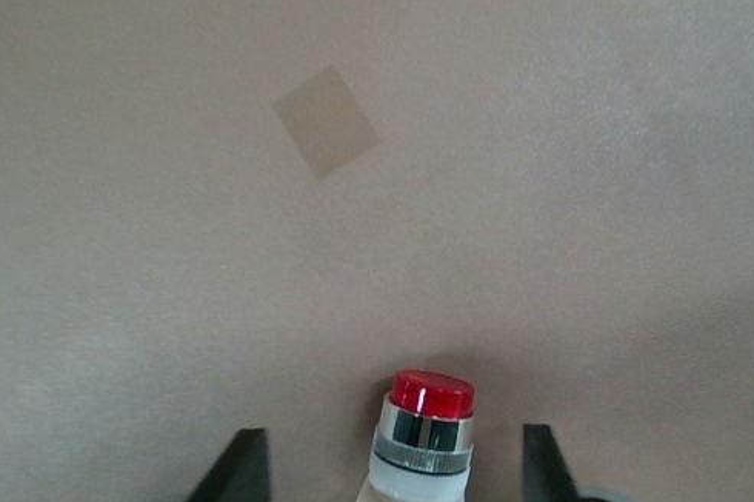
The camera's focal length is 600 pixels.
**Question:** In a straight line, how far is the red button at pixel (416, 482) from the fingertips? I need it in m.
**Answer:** about 0.011 m

